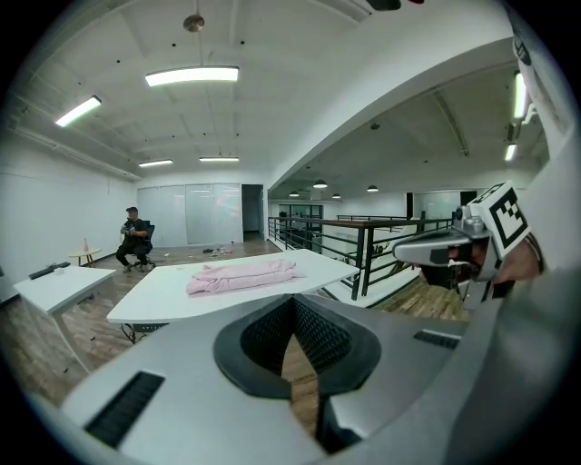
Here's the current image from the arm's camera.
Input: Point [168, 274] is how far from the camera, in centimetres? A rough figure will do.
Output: 52
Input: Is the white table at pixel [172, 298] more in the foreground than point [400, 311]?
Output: yes
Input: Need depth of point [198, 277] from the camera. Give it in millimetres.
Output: 502
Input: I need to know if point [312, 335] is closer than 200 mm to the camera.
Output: yes
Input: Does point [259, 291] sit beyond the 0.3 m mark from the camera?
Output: yes
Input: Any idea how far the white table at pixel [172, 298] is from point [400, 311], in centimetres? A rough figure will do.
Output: 183
